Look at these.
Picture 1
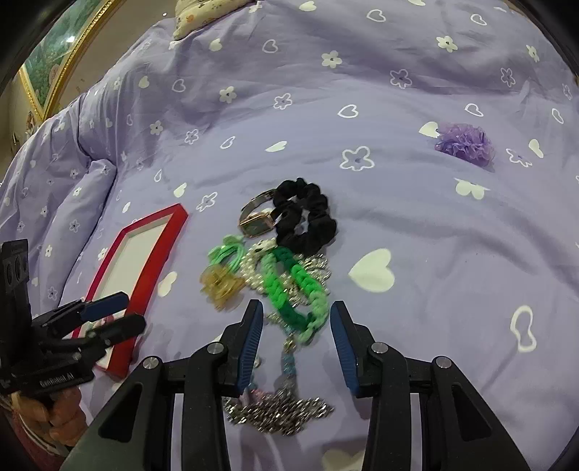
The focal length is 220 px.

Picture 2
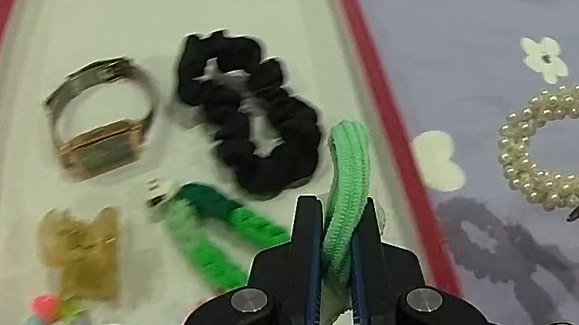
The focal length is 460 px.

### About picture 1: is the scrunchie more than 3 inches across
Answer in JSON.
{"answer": false}

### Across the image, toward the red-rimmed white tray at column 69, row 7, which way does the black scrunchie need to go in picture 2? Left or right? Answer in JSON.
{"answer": "left"}

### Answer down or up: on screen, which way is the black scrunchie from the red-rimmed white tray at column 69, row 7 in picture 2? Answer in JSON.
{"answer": "down"}

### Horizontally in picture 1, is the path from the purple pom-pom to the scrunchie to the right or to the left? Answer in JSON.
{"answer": "left"}

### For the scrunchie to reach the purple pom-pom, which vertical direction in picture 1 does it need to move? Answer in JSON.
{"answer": "up"}

